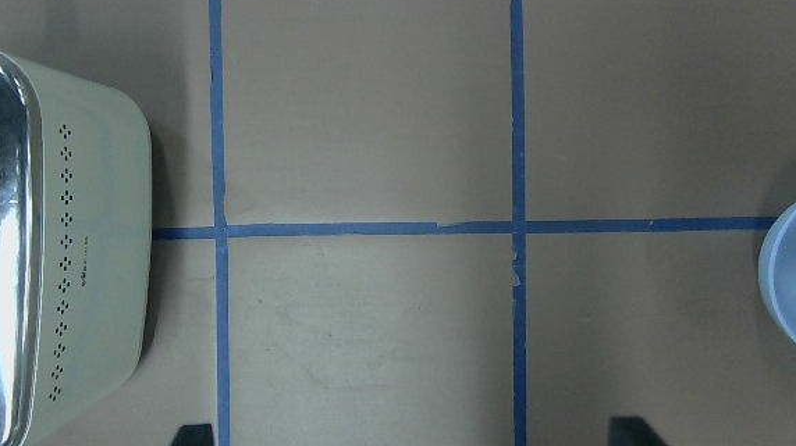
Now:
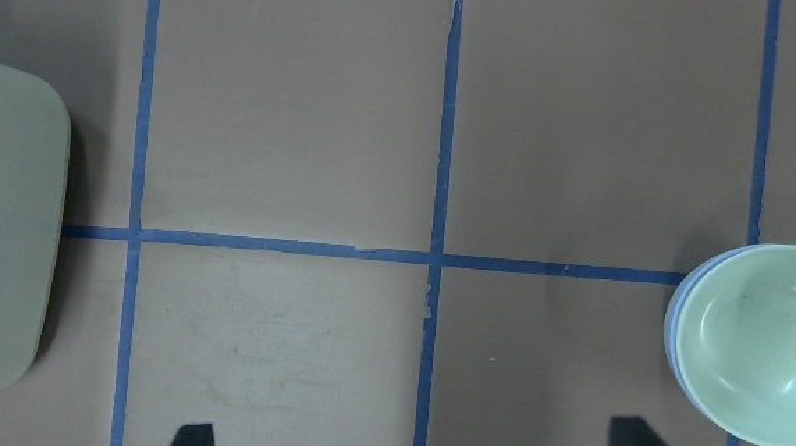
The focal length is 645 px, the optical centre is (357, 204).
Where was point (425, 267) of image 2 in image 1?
[509, 236]
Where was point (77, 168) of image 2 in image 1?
[158, 173]
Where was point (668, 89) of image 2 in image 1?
[738, 34]
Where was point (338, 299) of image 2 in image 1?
[426, 275]
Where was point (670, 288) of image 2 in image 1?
[759, 233]
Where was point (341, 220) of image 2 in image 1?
[421, 197]
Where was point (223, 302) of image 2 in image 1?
[313, 289]
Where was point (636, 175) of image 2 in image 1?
[713, 124]
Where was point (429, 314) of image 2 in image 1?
[518, 282]
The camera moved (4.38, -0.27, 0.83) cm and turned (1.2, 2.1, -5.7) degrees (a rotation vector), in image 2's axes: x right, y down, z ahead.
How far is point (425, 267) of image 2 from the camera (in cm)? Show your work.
Same point in image 1: (509, 236)
Lens distortion: small
With the camera's turn undone = (509, 236) rotated by (-1.2, -2.1, 5.7) degrees = (480, 263)
Parallax in x = 480 − 425 = 55 px
Pixels from centre = 480 − 357 = 123 px
Depth = (focal length × move right − pixels from centre × move ahead) ÷ parallax = (645 × 4.38 − 123 × 0.83) ÷ 55 = (2825.1 − 102.09) ÷ 55 = 2723.01 ÷ 55 = 49.5 cm
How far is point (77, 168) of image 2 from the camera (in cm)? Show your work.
Same point in image 1: (158, 173)
Lens distortion: small
With the camera's turn undone = (158, 173) rotated by (-1.2, -2.1, 5.7) degrees = (136, 165)
Parallax in x = 136 − 77 = 59 px
Pixels from centre = 136 − 357 = -221 px
Depth = (focal length × move right − pixels from centre × move ahead) ÷ parallax = (645 × 4.38 − (-221) × 0.83) ÷ 59 = (2825.1 − (-183.43)) ÷ 59 = 3008.53 ÷ 59 = 51.0 cm
